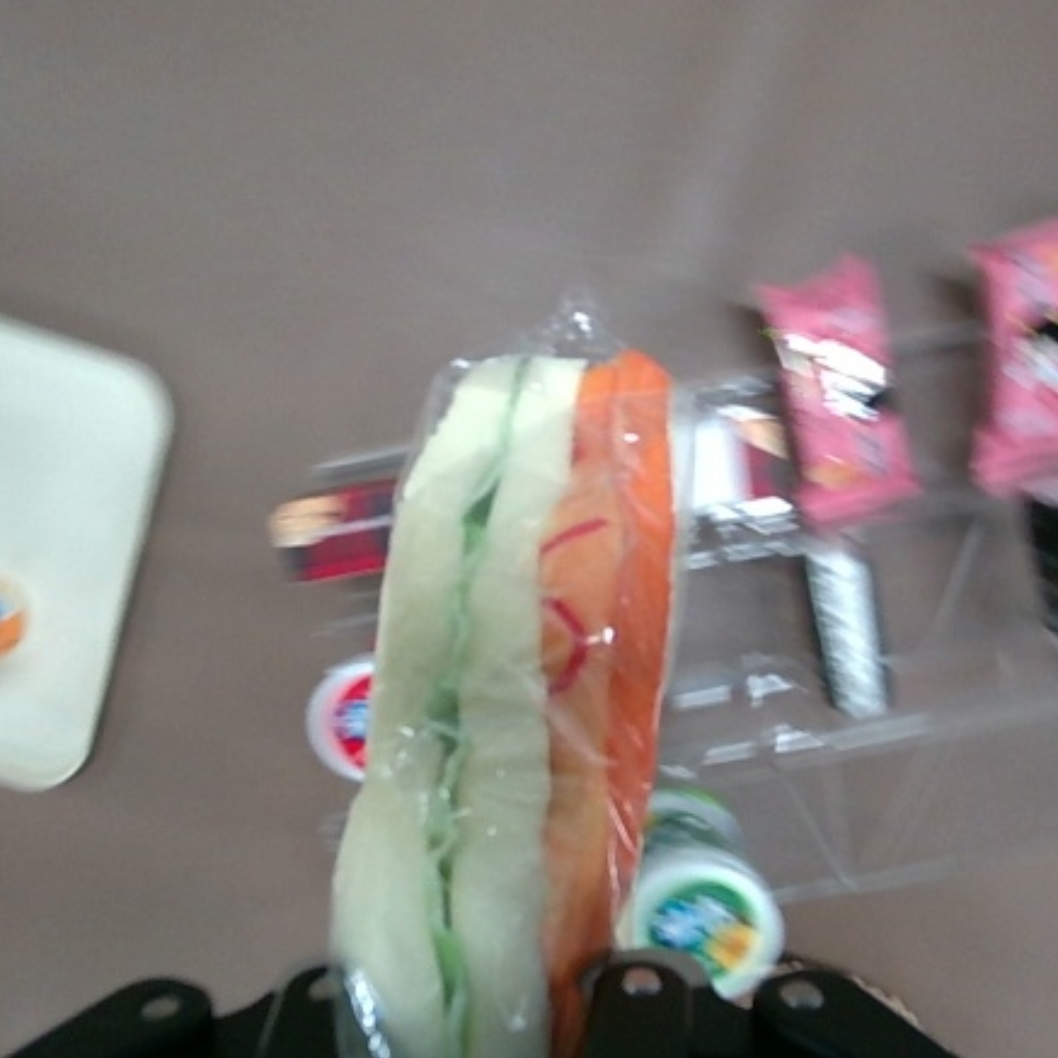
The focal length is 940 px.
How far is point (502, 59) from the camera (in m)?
0.51
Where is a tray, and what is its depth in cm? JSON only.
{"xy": [15, 463], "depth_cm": 54.5}
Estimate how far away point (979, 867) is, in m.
0.58
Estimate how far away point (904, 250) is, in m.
0.53
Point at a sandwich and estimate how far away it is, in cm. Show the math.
Pixel: (507, 754)
Endpoints: (369, 713), (655, 760)
Size in the image = sqrt((655 - 369)^2 + (760 - 713)^2) = 290 px
True size: about 4.1 cm
Distance = focal length * true size / size in the image = 940 * 4.1 / 290 = 13.3 cm
